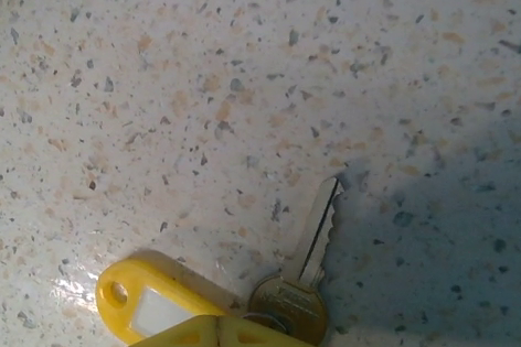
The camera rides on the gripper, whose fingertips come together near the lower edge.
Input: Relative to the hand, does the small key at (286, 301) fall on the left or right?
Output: right
